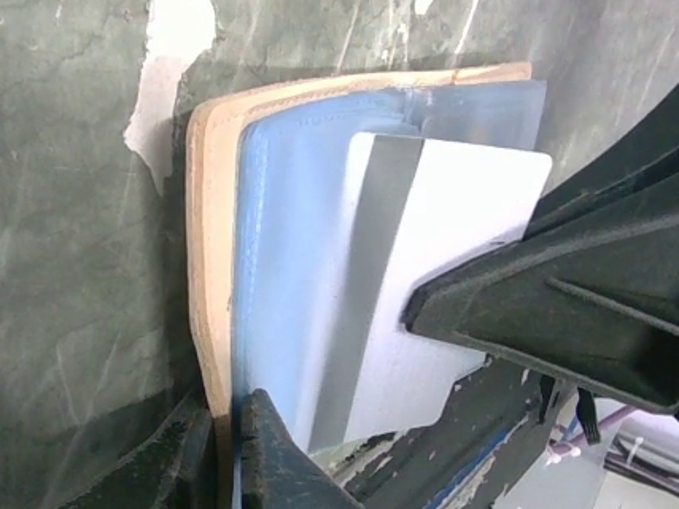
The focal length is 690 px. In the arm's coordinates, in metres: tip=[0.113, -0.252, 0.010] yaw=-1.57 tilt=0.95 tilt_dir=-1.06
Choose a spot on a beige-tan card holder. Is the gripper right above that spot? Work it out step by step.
Beige-tan card holder: pixel (210, 220)
Going straight down, the gripper lands at: (211, 390)
Offset right in the picture ≈ -0.005 m
Offset up in the picture ≈ 0.042 m
Picture right, in the arm's axes = (cos(yaw), sin(yaw)) = (cos(-1.57), sin(-1.57)) = (0.001, -1.000)
Picture up, in the arm's axes = (-sin(yaw), cos(yaw)) = (1.000, 0.001)
Move = offset right · picture right + offset up · picture up = -0.005 · (0.001, -1.000) + 0.042 · (1.000, 0.001) = (0.042, 0.005) m
New position = tip + move = (0.113, -0.252) + (0.042, 0.005) = (0.155, -0.247) m
Length of the move = √(0.042² + 0.005²) = 0.042 m
Lined up (within 0.02 m)? 0.042 ≥ 0.02, so no
